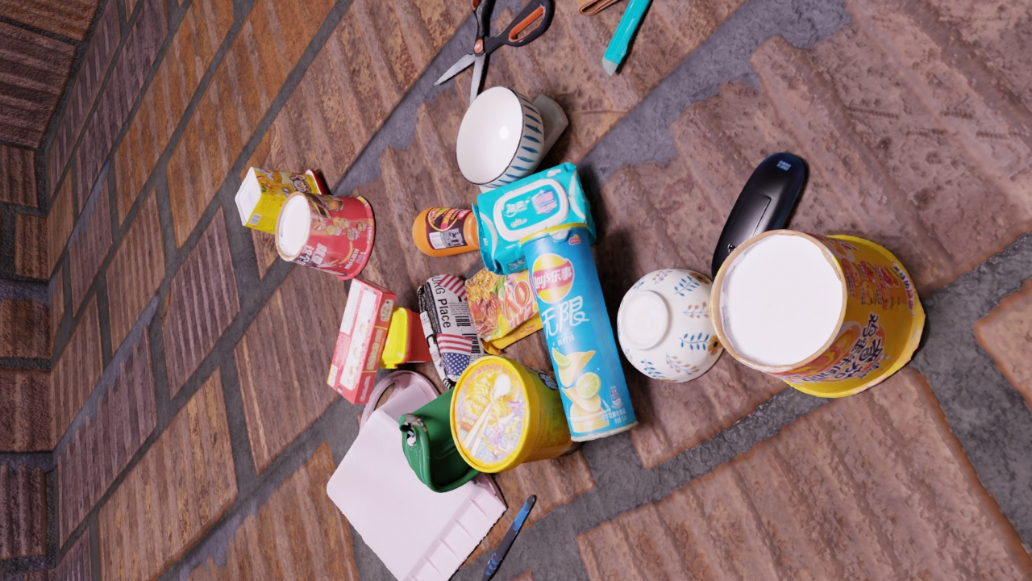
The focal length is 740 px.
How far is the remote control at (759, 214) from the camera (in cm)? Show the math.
Edge pixels: (776, 153), (715, 276)
True size parallel to the image plane ≈ 12.6 cm
Size in pixels = √((776 - 715)² + (276 - 153)²) = 137 px
Distance from the camera = focal length × true size / size in pixels = 740 × 12.6 / 137 = 68.1 cm
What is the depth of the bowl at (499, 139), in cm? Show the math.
Edge pixels: (494, 86), (494, 188)
True size parallel to the image plane ≈ 12.0 cm
Size in pixels = 188 - 86 = 102 px
Distance from the camera = focal length × true size / size in pixels = 740 × 12.0 / 102 = 87.1 cm
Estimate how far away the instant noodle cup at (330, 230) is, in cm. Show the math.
Edge pixels: (274, 235), (375, 235)
True size parallel to the image plane ≈ 15.8 cm
Size in pixels = 375 - 274 = 101 px
Distance from the camera = focal length × true size / size in pixels = 740 × 15.8 / 101 = 115.8 cm
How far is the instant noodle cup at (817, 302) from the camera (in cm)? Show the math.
Edge pixels: (711, 312), (925, 313)
True size parallel to the image plane ≈ 17.1 cm
Size in pixels = √((925 - 711)² + (313 - 312)²) = 214 px
Distance from the camera = focal length × true size / size in pixels = 740 × 17.1 / 214 = 59.1 cm
